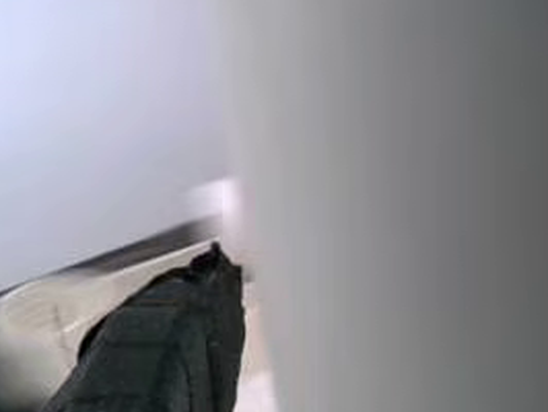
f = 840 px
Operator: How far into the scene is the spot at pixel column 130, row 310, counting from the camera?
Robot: 8.8 centimetres
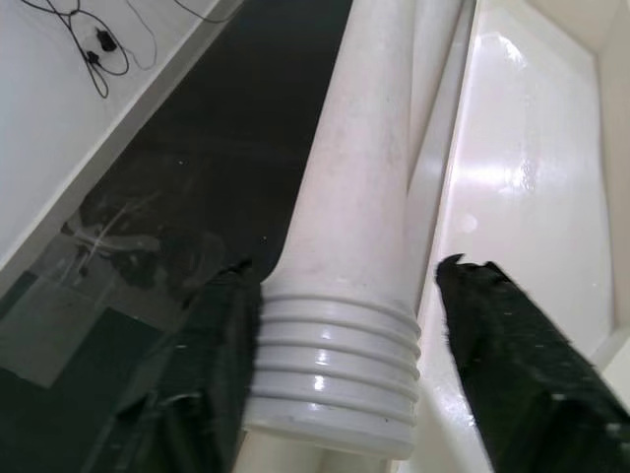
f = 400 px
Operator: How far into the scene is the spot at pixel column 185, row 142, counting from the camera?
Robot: 27.0 centimetres
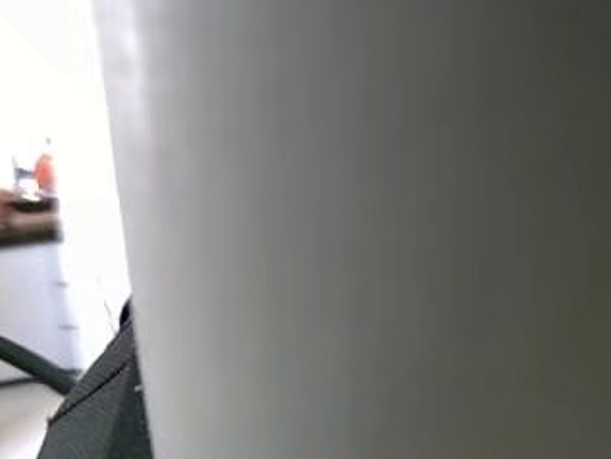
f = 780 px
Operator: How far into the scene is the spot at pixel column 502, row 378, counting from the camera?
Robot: 5.0 centimetres
